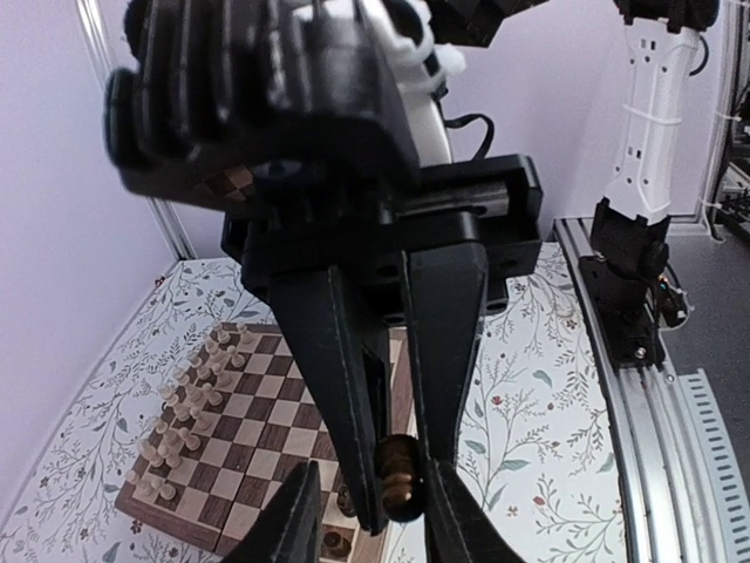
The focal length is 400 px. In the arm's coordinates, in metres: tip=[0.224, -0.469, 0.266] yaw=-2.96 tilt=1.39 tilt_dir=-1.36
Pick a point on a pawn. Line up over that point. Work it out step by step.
Pawn: at (215, 398)
Going straight down, the gripper lands at: (372, 478)
Gap right in the picture ~ -0.219 m
Gap up in the picture ~ 0.206 m
Picture right, in the arm's axes = (cos(yaw), sin(yaw)) = (cos(-2.96), sin(-2.96)) = (-0.984, -0.181)
Picture up, in the arm's axes = (-sin(yaw), cos(yaw)) = (0.181, -0.984)
Move = gap right * picture right + gap up * picture up = -0.219 * (-0.984, -0.181) + 0.206 * (0.181, -0.984) = (0.253, -0.163) m
Goal = tip + move = (0.224, -0.469) + (0.253, -0.163) = (0.477, -0.632) m
Length of the move = sqrt(0.253**2 + (-0.163)**2) = 0.301 m
Lined up to begin with (within 0.02 m)? 0.301 >= 0.02, so no
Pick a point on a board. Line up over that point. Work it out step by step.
Board: at (266, 427)
Going straight down, the gripper lands at: (372, 478)
Gap right in the picture ~ -0.151 m
Gap up in the picture ~ 0.169 m
Picture right, in the arm's axes = (cos(yaw), sin(yaw)) = (cos(-2.96), sin(-2.96)) = (-0.984, -0.181)
Picture up, in the arm's axes = (-sin(yaw), cos(yaw)) = (0.181, -0.984)
Move = gap right * picture right + gap up * picture up = -0.151 * (-0.984, -0.181) + 0.169 * (0.181, -0.984) = (0.179, -0.139) m
Goal = tip + move = (0.224, -0.469) + (0.179, -0.139) = (0.403, -0.608) m
Length of the move = sqrt(0.179**2 + (-0.139)**2) = 0.227 m
Lined up to begin with (within 0.02 m)? 0.227 >= 0.02, so no
